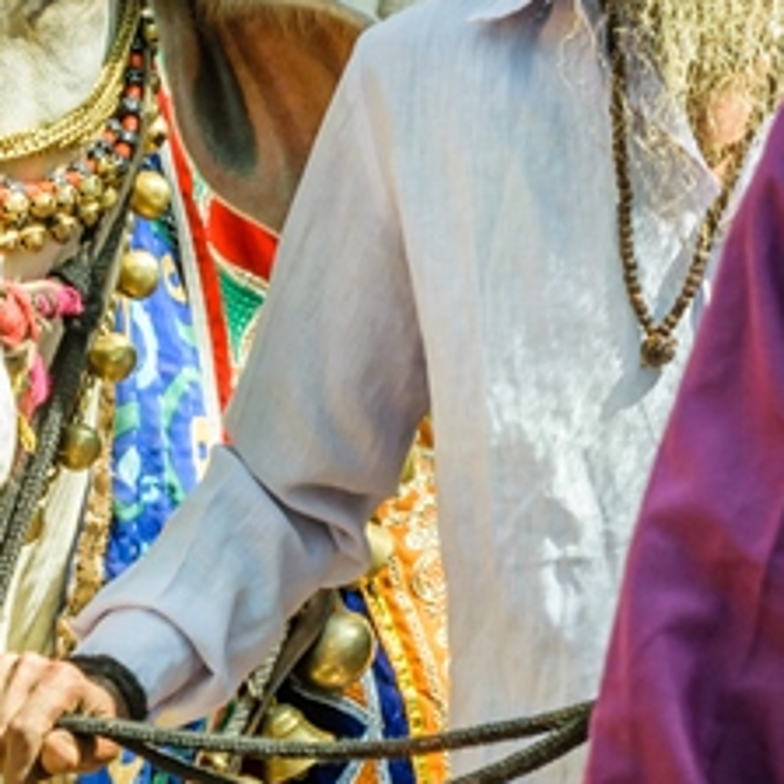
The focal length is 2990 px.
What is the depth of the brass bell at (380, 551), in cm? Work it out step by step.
Edge pixels: (373, 522), (375, 574)
Actual span: about 6.4 cm
Span in the image = sqrt((375 - 373)^2 + (574 - 522)^2) = 52 px
Distance from the camera = focal length * actual span / span in the image = 2990 * 6.4 / 52 = 368.0 cm
